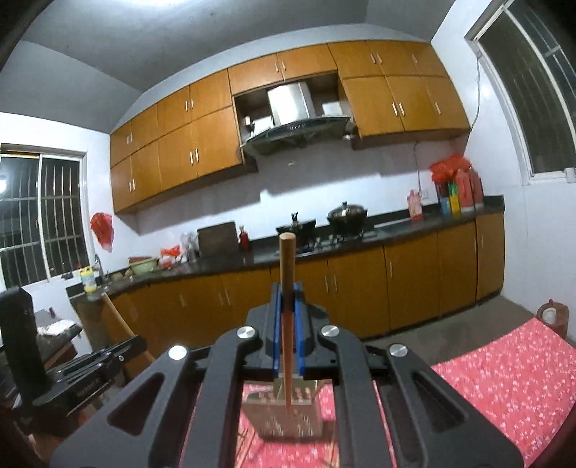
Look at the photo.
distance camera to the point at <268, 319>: 85mm.
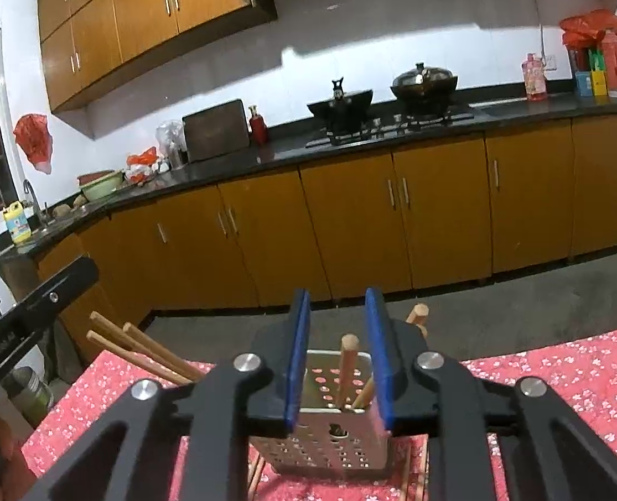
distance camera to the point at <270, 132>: 1851mm.
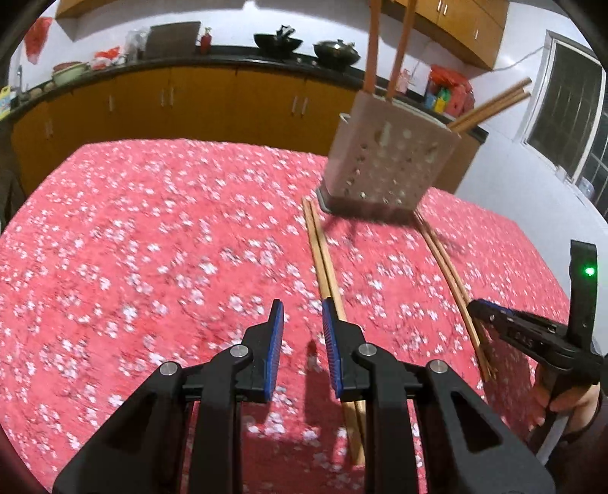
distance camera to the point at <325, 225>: 254mm.
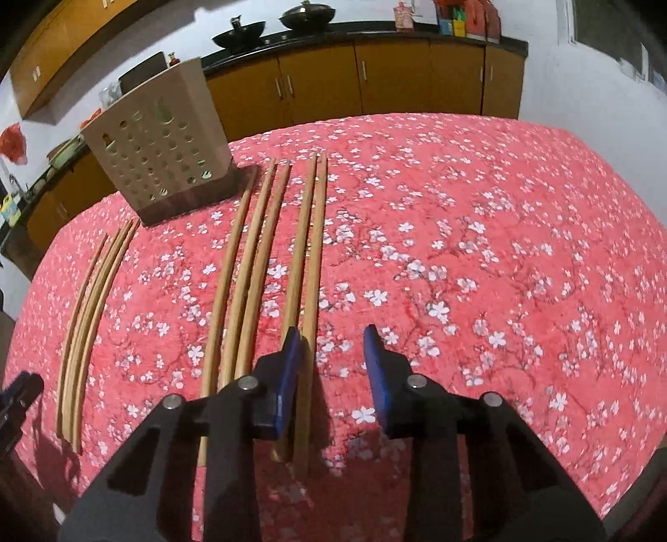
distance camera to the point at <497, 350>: 112mm.
